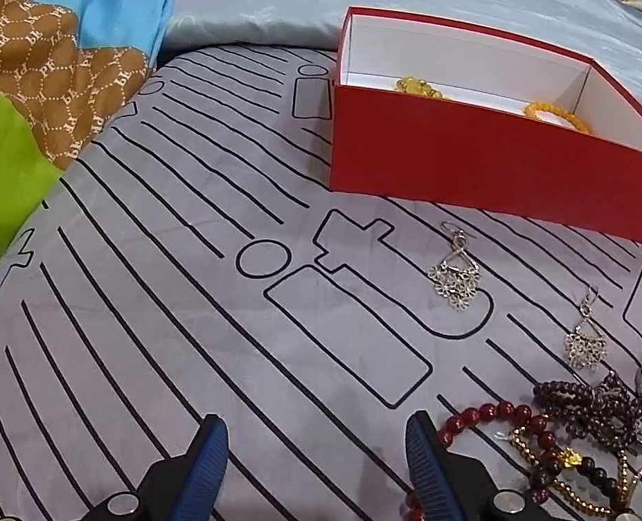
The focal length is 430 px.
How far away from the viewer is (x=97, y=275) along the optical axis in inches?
7.53

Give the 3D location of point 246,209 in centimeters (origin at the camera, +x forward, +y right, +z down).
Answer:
(22.6, -4.0, -2.8)

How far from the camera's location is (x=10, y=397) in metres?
0.145

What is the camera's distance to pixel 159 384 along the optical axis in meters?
0.157

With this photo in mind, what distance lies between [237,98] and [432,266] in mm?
208

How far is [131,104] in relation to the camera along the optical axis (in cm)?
31.9

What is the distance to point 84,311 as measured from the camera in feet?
0.579

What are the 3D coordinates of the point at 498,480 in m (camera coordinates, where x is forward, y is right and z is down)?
(0.136, 0.069, 0.082)

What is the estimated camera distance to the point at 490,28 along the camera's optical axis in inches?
12.17

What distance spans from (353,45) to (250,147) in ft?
0.507

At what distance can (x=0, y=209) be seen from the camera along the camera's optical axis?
0.208 meters

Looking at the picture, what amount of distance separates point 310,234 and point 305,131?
4.00 inches

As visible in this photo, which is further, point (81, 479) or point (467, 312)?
point (467, 312)

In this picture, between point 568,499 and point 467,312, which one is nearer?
point 568,499

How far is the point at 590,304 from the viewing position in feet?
0.636

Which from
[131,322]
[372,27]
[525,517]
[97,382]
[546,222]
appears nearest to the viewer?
[525,517]

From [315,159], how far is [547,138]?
138mm

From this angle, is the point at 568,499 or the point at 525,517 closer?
the point at 525,517

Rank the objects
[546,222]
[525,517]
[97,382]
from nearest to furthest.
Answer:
[525,517] < [97,382] < [546,222]

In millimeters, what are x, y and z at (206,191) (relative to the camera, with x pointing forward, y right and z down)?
(235, -65, -40)

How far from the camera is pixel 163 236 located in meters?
0.210

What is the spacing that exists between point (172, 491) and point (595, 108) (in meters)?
0.410

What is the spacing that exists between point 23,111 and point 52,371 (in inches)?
9.53
